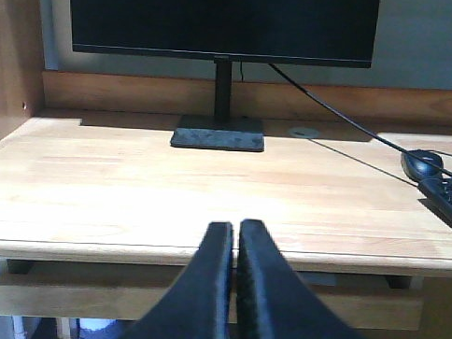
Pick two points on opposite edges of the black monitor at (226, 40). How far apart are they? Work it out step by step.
Real span ≈ 52.5 cm
Edges: (71, 40), (374, 40)
Apparent span = 374 - 71 = 303 px
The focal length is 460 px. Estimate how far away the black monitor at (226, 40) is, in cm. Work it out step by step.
Depth = focal length * real span / apparent span = 460 * 52.5 / 303 = 79.7 cm
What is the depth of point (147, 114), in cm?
97.6
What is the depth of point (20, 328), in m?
1.016
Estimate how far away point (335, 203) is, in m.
0.668
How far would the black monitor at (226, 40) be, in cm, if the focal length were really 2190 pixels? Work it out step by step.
Depth = focal length * real span / apparent span = 2190 * 52.5 / 303 = 379.5 cm
